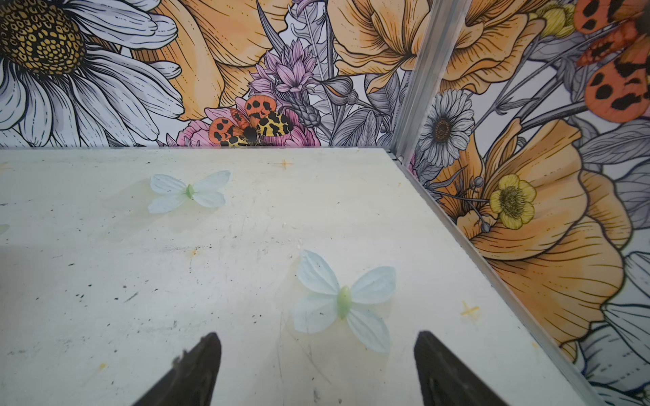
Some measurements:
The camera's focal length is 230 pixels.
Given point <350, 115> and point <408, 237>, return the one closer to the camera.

Point <408, 237>

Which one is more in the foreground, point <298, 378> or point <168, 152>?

Point <298, 378>

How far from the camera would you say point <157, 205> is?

279 mm

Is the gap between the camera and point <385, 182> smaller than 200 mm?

No

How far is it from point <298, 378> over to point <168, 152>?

362 mm

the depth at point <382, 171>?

381 mm

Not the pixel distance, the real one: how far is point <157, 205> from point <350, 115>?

351 mm

